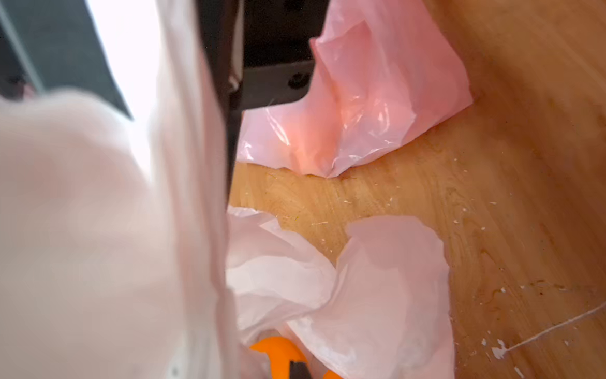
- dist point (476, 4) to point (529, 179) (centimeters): 29.4
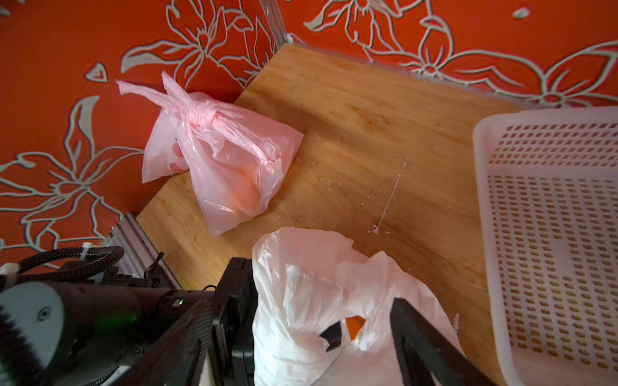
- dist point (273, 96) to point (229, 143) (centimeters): 32.2
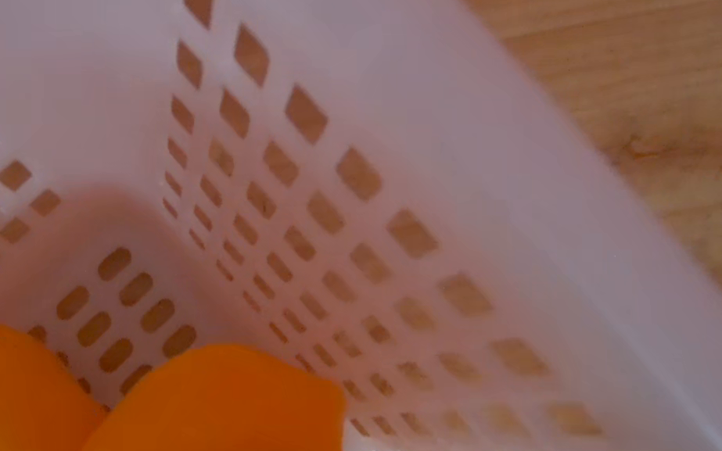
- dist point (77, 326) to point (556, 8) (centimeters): 17.6
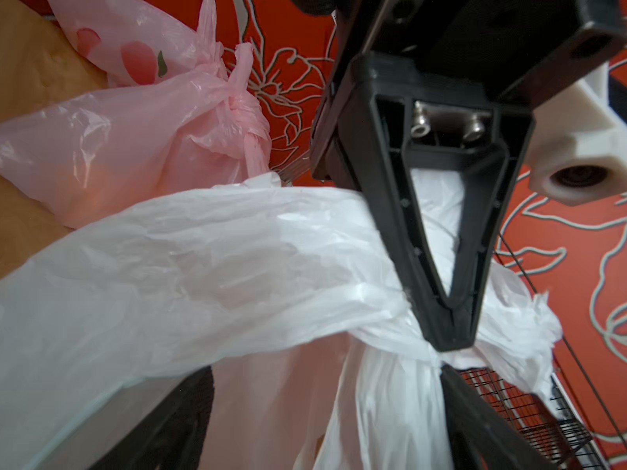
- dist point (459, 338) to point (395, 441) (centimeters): 3.6
